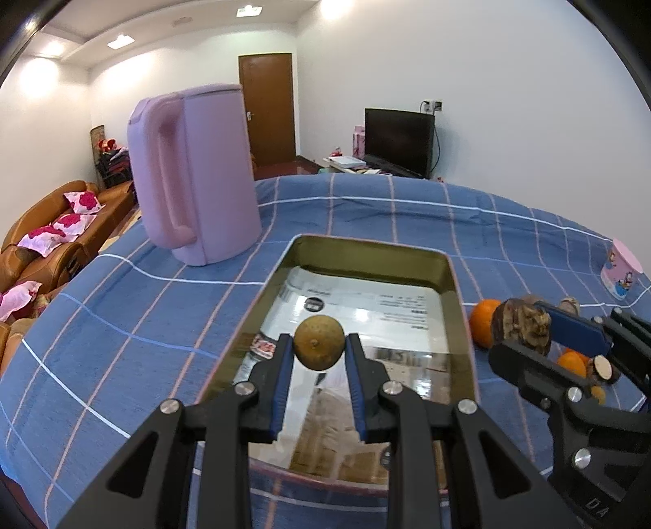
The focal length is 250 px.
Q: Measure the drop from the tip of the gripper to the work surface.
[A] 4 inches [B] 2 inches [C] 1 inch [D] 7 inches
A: [B] 2 inches
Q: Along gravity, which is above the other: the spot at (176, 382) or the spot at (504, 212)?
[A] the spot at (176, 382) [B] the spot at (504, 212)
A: [B] the spot at (504, 212)
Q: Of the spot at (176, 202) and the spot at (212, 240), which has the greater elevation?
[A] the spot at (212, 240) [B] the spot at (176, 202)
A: [B] the spot at (176, 202)
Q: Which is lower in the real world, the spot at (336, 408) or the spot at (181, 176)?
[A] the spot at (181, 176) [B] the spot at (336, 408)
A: [B] the spot at (336, 408)
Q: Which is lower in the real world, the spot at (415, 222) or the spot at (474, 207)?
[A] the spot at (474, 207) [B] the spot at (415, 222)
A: [B] the spot at (415, 222)
